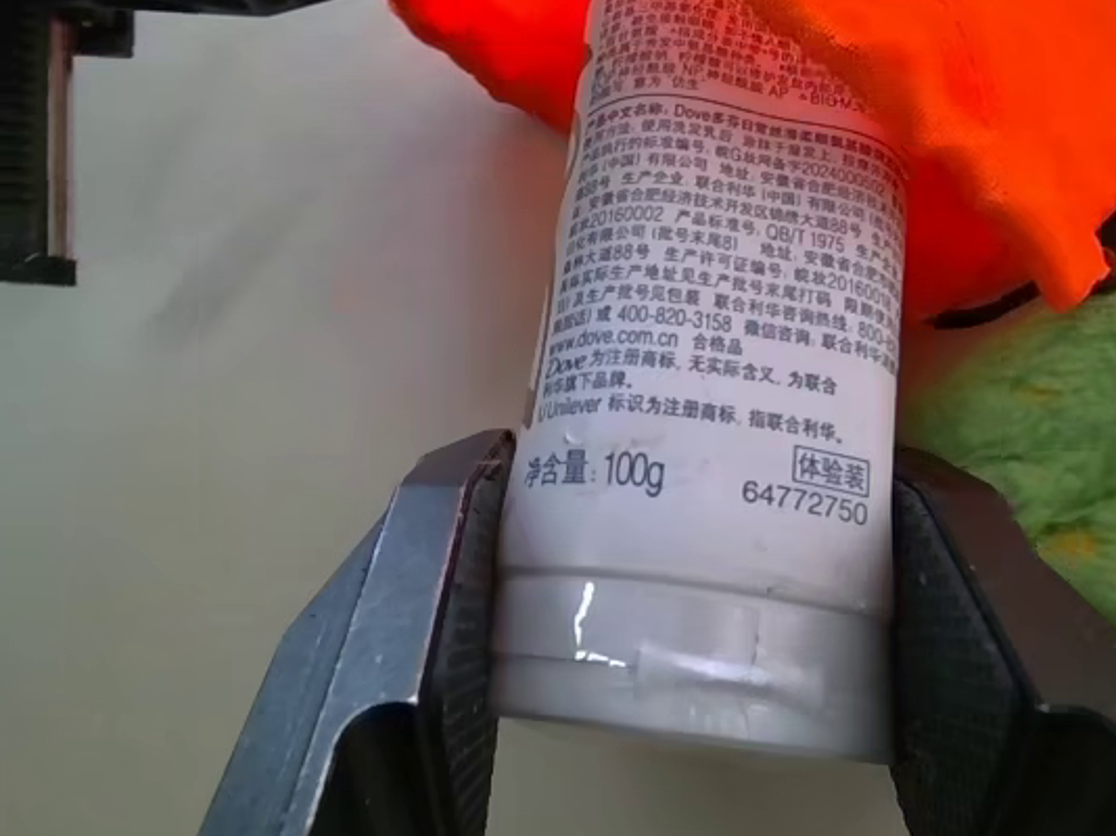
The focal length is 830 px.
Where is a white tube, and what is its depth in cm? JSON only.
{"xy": [694, 592], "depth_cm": 7.0}
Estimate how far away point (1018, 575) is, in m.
0.065
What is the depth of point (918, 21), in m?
0.093
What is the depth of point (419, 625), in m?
0.062
